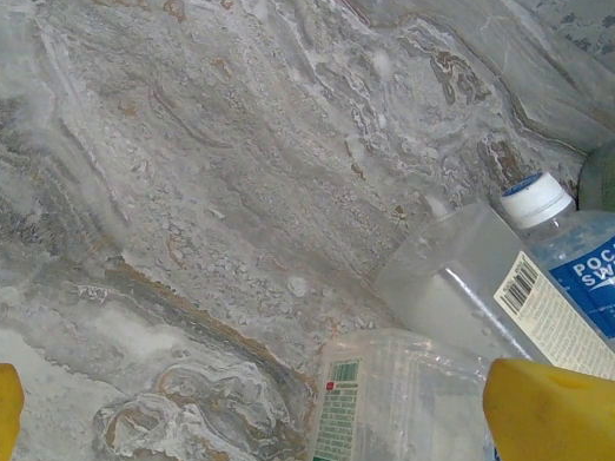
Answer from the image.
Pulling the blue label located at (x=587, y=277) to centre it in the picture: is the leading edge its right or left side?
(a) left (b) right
(a) left
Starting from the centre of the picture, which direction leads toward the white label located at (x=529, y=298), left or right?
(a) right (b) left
(a) right
